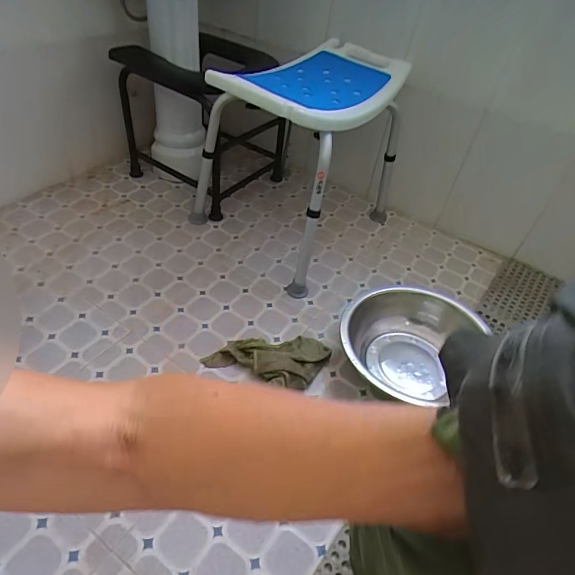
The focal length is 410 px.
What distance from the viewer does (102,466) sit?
22.3cm

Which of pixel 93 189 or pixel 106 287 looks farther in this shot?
pixel 93 189

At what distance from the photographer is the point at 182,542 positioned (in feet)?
2.121

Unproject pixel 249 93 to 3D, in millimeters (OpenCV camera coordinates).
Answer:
(-79, -400, 850)

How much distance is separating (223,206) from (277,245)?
23.0cm

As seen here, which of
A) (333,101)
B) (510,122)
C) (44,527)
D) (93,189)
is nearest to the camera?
(44,527)

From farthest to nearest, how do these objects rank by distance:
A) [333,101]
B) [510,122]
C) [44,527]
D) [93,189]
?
[93,189] → [510,122] → [333,101] → [44,527]

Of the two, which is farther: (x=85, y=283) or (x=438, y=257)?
(x=438, y=257)

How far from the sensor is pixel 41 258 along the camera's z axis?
1.093m

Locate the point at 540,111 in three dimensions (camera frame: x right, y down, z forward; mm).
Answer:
(679, -471, 1109)

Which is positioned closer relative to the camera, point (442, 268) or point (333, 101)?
point (333, 101)

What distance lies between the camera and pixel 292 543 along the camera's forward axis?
25.91 inches

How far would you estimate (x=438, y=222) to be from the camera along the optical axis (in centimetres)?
141.3

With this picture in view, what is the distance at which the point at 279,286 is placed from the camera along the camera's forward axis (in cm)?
109.3

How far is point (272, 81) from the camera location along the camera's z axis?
116.6 cm

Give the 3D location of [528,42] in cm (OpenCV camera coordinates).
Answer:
(61.8, -63.0, 106.1)

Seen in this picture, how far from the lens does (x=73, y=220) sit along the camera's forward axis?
4.000 feet

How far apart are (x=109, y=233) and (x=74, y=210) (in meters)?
0.163

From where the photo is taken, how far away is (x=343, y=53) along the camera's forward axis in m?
1.307

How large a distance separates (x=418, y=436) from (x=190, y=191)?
1258 mm

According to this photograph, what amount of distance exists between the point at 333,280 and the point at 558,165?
72.0cm

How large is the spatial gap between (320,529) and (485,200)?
1.085m

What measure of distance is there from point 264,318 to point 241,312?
0.059 metres
